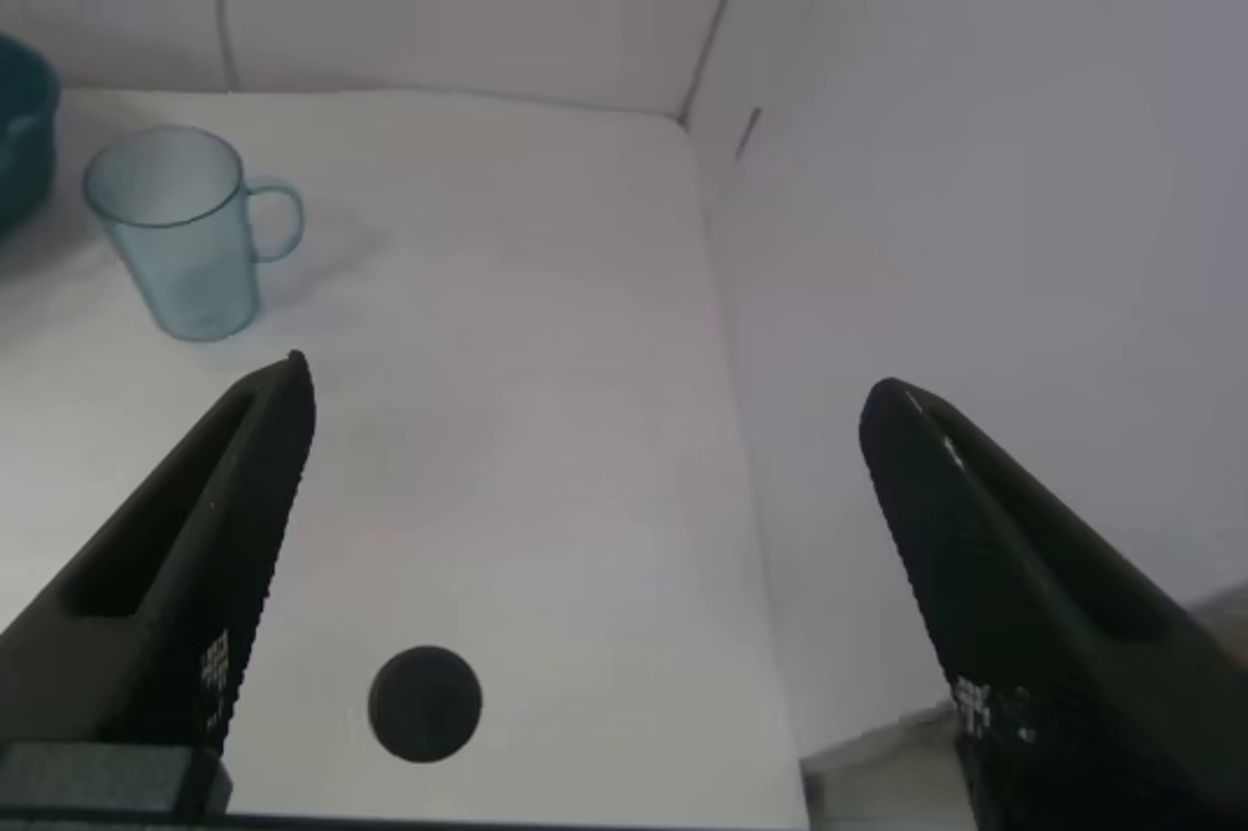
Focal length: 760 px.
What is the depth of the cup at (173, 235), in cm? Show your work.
Actual size ≈ 9.8 cm
Edges: (140, 287), (232, 146)
Size in the image = √((232 - 140)² + (287 - 146)²) = 168 px
Distance = focal length × actual size / size in the image = 760 × 9.8 / 168 = 44.3 cm
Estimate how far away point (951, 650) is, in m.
0.10
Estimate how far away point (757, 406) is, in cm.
49.2
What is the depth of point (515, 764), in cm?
38.4
